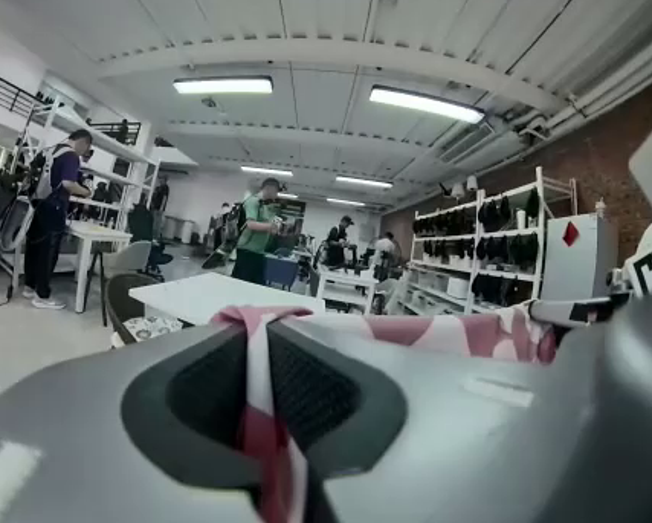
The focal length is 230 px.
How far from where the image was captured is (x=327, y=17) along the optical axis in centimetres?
130.3

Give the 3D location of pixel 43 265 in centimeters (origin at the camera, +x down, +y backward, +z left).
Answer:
(20.8, -101.3, 223.9)

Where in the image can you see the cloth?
(267, 407)

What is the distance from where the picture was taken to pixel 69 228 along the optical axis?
1.206m

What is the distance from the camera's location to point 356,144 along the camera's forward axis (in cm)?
370.4

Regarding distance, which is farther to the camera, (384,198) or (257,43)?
(384,198)

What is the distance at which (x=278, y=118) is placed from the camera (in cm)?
316.9

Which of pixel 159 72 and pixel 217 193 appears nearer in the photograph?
pixel 159 72

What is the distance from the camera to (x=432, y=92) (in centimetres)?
225.5

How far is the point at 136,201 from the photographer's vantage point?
297.3cm

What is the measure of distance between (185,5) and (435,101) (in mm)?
2519

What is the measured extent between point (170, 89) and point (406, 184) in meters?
5.236

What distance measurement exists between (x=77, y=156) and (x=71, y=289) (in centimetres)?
152.6

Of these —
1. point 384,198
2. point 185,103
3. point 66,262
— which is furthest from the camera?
point 384,198

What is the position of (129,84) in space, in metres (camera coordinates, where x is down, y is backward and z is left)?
(-2.544, -1.883, 2.781)

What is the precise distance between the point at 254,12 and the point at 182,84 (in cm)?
114.1

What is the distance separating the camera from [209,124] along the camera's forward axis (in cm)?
333.7

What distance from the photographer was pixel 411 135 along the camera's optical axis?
11.088 ft
